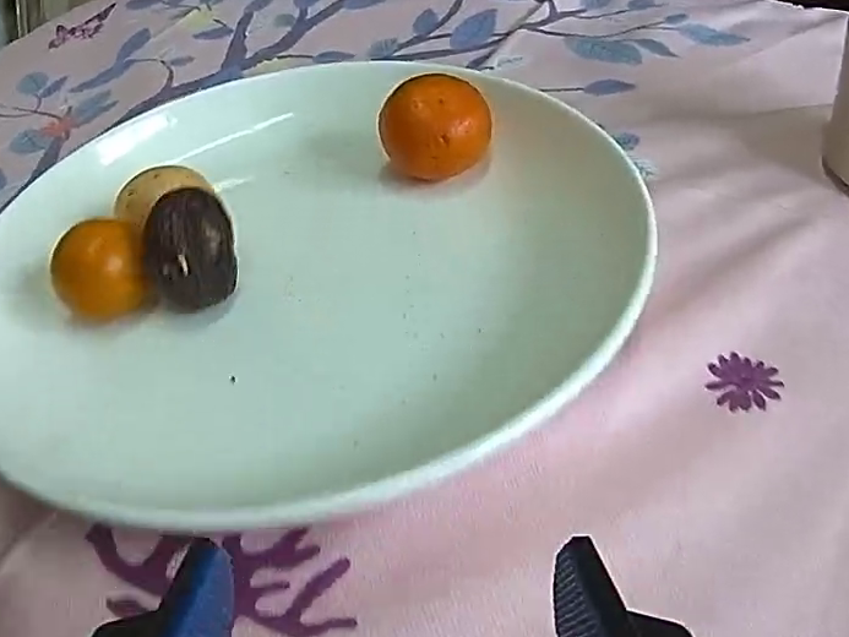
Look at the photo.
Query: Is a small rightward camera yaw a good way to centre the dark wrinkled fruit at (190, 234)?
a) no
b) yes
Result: a
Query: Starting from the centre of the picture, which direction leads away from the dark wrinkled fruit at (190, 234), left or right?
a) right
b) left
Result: a
